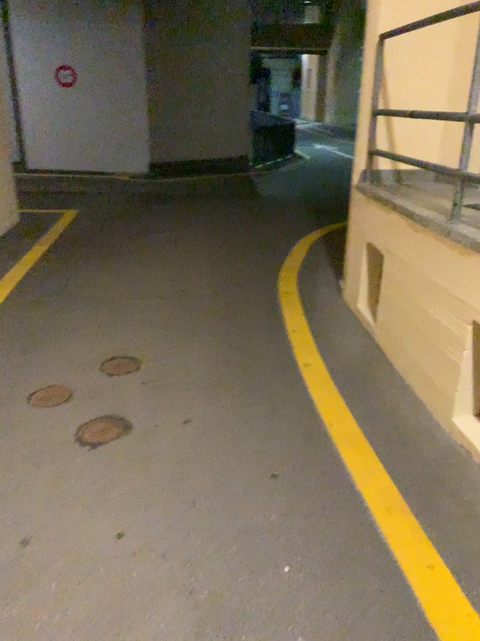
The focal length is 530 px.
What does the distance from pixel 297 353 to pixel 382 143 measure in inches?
66.0

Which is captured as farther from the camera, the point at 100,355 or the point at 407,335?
the point at 100,355

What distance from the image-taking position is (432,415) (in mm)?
2598

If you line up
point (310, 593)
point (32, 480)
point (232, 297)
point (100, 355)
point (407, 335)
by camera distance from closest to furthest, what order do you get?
point (310, 593), point (32, 480), point (407, 335), point (100, 355), point (232, 297)

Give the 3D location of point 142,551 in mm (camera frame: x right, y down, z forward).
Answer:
(-333, 819, 1838)

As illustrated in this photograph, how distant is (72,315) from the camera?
3.83m

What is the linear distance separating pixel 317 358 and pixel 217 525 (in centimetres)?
149

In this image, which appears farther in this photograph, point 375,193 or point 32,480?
point 375,193

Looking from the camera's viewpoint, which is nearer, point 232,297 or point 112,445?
point 112,445

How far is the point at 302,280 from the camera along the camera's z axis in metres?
4.57

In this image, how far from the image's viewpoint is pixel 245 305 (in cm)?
403

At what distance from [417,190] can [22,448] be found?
264 cm

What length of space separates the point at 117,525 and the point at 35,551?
0.93 feet

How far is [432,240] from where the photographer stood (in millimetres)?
2629

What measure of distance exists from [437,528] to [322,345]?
159 centimetres

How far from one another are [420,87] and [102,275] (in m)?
2.91

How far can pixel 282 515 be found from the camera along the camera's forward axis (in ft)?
6.55

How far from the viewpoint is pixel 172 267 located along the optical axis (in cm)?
486

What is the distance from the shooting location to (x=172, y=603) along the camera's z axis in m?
1.65

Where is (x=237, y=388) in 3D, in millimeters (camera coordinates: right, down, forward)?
(-8, 406, 2900)

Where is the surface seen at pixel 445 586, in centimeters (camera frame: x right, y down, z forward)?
(66, 87, 171)

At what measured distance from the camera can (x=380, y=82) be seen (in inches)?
140

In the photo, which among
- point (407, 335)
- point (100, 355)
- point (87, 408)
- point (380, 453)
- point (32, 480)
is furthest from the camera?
point (100, 355)
